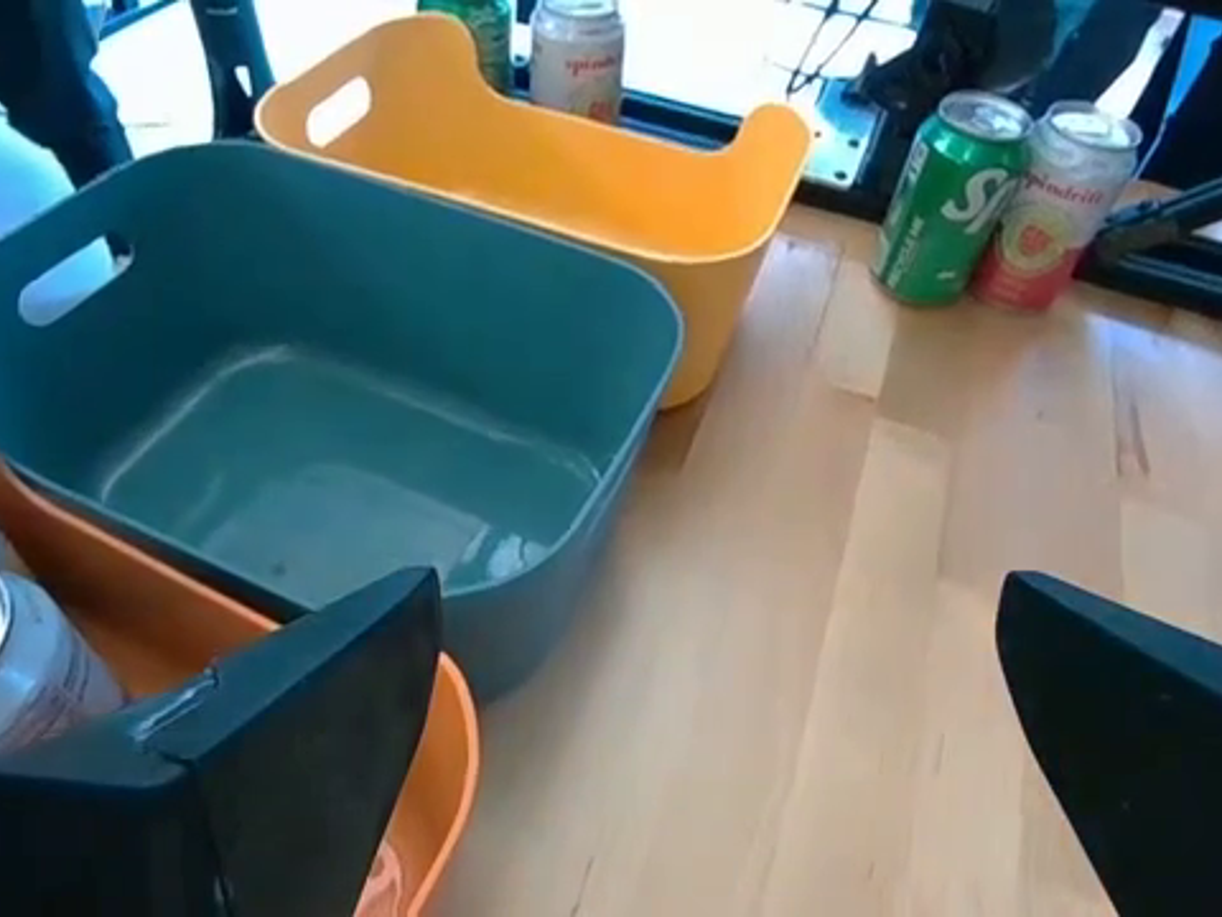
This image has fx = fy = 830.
In this image, the depth of the green can at (971, 154) is roughly 18.8 inches.
A grasp on the green can at (971, 154) requires a jaw opening of about 2.4 inches.
